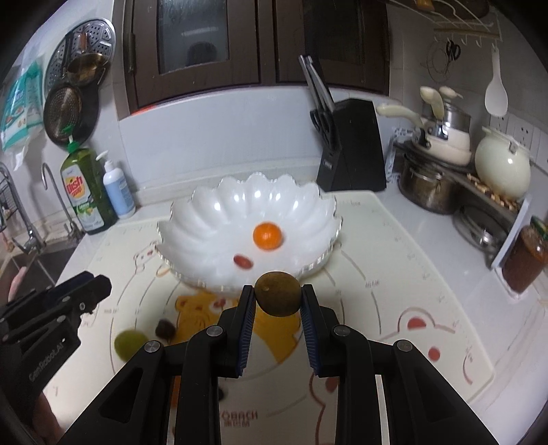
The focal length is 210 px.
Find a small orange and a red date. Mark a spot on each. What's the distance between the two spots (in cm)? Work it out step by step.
Small orange: pixel (267, 233), depth: about 31.7 cm
Red date: pixel (242, 262), depth: about 29.9 cm
Difference across the image: about 5.3 cm
Depth difference = 31.7 - 29.9 = 1.8 cm
Total distance = sqrt(difference across the image^2 + depth difference^2) = sqrt(5.3^2 + 1.8^2) = 5.6 cm
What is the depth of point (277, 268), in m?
0.302
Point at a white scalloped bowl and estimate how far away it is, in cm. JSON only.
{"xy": [208, 229], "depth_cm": 37.8}
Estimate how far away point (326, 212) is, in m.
0.336
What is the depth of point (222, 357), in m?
0.064
